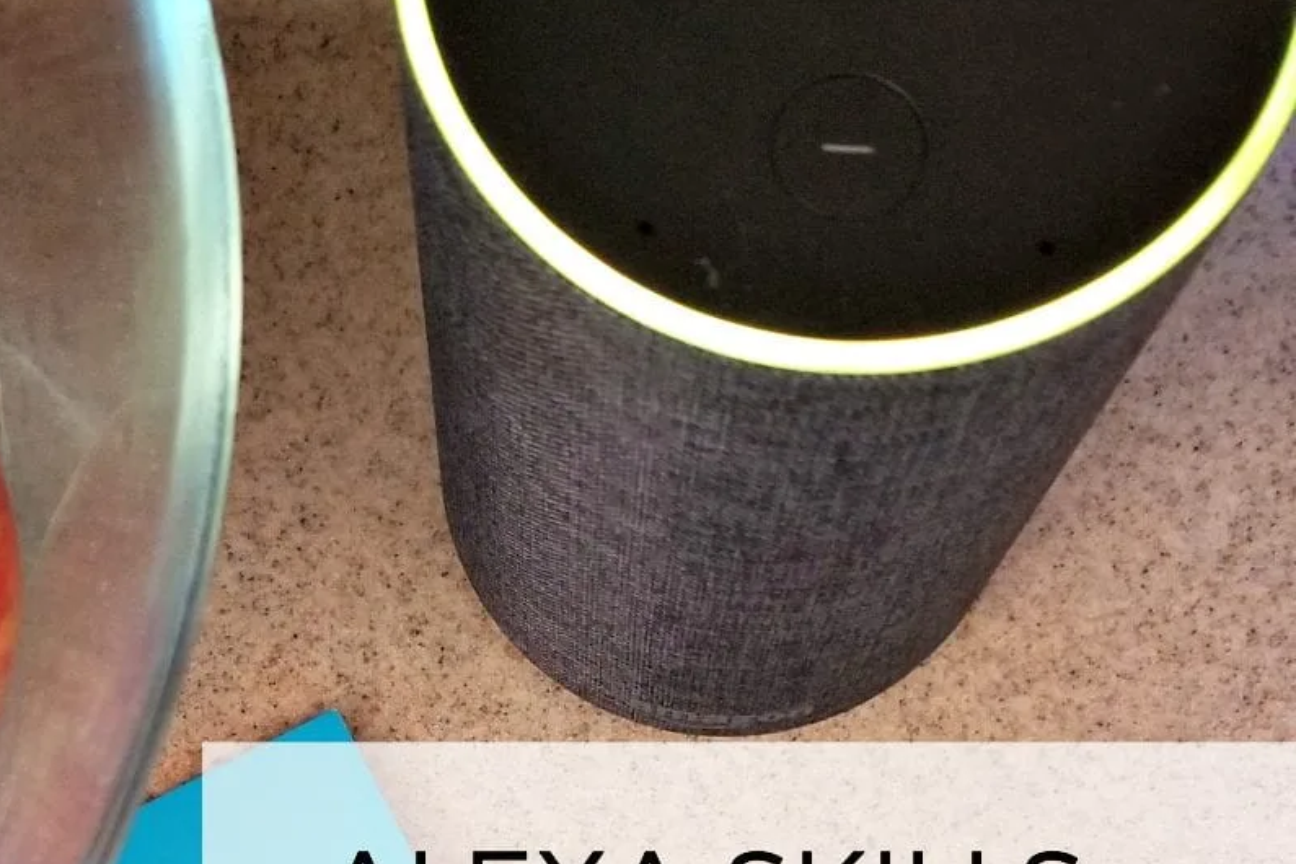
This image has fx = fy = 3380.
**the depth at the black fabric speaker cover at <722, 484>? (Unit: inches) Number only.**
19.4

